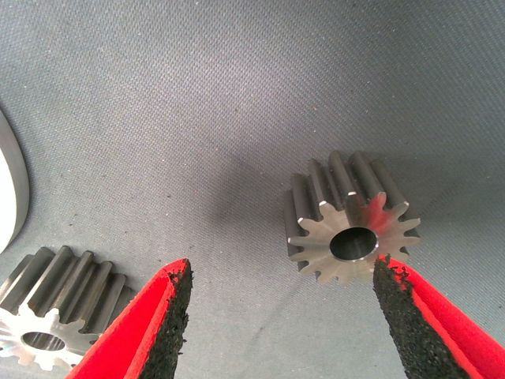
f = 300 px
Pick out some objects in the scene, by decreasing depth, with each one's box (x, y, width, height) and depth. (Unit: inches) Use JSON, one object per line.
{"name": "metal gear", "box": [0, 246, 134, 124], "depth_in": 4.3}
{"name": "white round object", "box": [0, 111, 29, 142], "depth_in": 4.1}
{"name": "metal gear", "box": [284, 152, 136, 131], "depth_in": 3.5}

